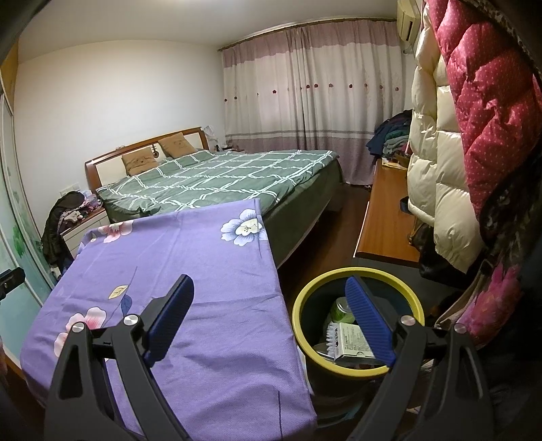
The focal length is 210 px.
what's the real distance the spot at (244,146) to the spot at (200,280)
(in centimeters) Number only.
346.8

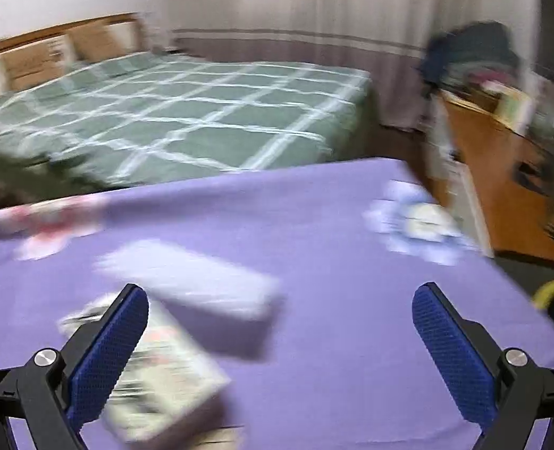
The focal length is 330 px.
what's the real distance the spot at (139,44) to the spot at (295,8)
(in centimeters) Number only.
149.3

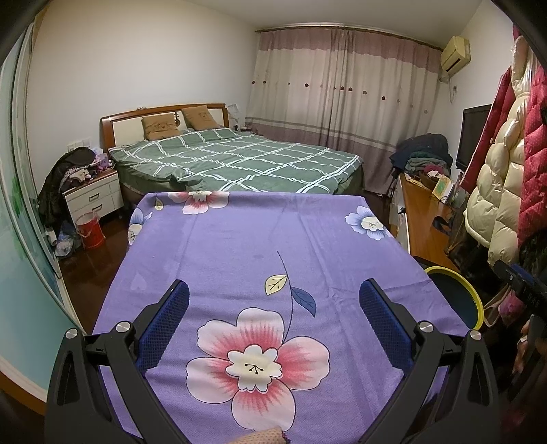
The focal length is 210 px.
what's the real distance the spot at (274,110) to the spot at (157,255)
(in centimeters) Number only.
341.2

